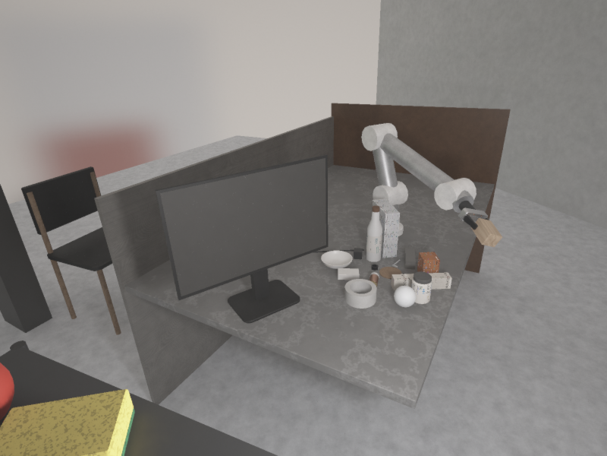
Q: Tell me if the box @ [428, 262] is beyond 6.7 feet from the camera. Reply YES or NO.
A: NO.
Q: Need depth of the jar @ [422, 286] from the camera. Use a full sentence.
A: Seen from the camera, the jar @ [422, 286] lies at a depth of 4.1 feet.
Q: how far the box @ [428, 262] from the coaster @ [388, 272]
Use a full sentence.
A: As the crow flies, the box @ [428, 262] to the coaster @ [388, 272] is 0.5 feet.
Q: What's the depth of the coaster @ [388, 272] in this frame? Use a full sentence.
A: The image puts the coaster @ [388, 272] at a depth of 4.8 feet.
